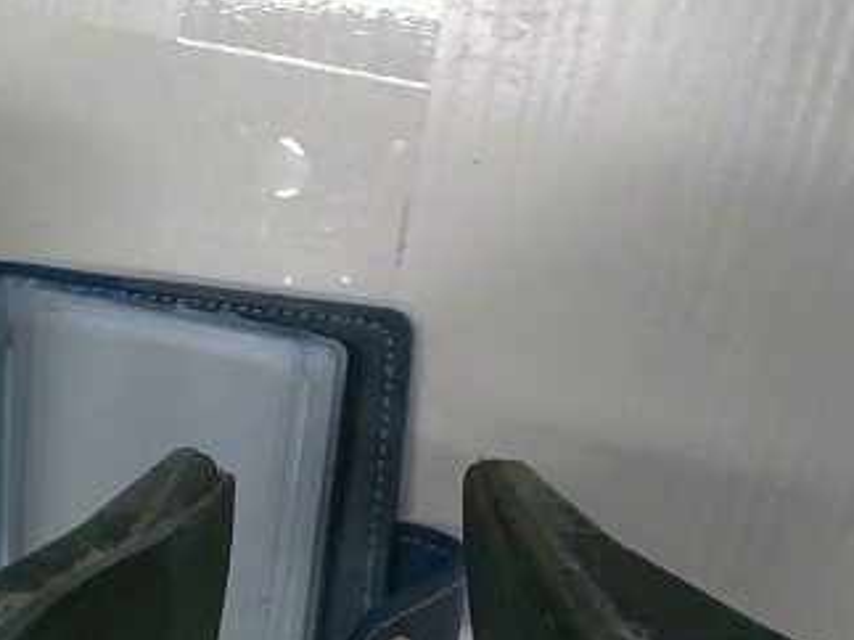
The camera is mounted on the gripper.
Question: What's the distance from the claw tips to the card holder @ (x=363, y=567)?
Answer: 5.1 cm

